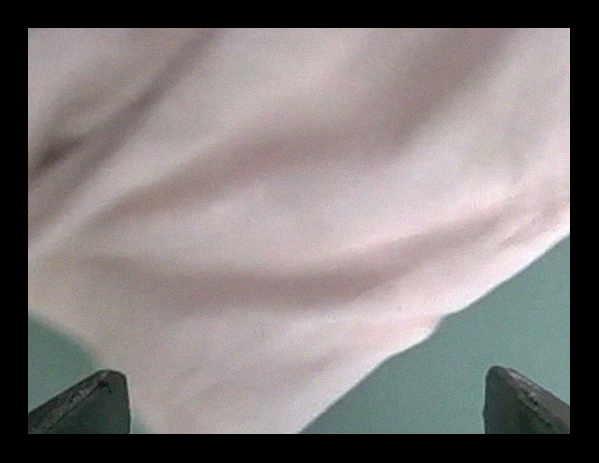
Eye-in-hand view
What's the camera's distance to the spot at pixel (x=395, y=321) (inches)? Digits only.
9
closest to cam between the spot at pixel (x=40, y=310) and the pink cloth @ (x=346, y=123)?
pink cloth @ (x=346, y=123)
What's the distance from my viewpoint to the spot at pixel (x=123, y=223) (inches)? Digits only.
9
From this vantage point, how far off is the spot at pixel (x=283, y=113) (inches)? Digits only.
8
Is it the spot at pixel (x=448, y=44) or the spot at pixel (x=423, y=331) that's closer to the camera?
spot at pixel (x=448, y=44)
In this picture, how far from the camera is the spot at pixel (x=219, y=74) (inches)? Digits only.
8
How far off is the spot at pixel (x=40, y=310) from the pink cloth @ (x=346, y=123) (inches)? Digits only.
5
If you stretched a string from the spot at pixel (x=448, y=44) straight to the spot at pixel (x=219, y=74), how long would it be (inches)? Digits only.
2
